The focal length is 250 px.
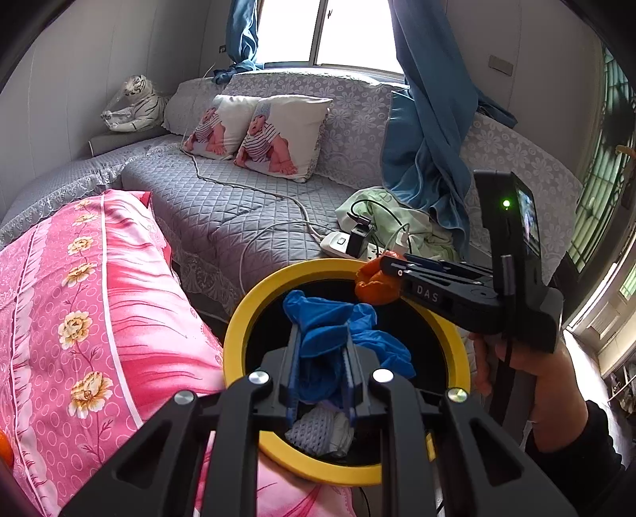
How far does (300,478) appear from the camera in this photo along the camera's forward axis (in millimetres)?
151

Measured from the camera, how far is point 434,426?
0.207 feet

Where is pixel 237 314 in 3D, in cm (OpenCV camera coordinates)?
(-8.4, 4.5, 24.0)

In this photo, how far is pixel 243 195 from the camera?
69.9 cm

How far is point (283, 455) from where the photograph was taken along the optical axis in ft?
0.492

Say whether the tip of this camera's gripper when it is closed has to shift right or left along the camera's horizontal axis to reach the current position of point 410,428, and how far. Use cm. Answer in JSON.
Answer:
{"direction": "right", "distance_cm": 2.5}

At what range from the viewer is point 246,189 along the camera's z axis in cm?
74.5

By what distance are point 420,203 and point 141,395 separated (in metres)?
0.697

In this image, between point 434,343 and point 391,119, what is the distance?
0.738 metres

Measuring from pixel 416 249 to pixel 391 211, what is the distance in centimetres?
12.6

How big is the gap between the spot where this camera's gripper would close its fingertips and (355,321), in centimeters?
2.3

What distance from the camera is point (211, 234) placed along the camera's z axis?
22.36 inches

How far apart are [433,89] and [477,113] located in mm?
235

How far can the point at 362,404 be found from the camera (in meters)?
0.069

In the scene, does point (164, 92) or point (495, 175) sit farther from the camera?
point (164, 92)

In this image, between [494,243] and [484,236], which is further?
[484,236]

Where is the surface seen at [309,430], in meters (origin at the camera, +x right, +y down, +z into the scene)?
(-0.013, 0.221, 0.287)

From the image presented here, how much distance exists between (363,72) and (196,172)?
1.176 meters

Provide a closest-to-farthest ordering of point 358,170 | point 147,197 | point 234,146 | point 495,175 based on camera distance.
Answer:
point 495,175 → point 147,197 → point 358,170 → point 234,146

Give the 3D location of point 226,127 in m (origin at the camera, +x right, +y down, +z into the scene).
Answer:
(-0.445, -0.692, 0.973)

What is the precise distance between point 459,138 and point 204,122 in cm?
118.9

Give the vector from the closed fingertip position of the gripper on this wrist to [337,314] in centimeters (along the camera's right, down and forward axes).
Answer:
(1.0, -1.2, -0.5)

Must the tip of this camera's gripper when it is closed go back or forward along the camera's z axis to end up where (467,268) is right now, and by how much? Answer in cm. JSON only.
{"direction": "forward", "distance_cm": 7.1}

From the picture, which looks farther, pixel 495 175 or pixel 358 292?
pixel 358 292

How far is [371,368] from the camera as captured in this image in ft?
0.281

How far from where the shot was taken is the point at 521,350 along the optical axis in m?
0.104

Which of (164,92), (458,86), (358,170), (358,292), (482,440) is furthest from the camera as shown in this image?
(164,92)
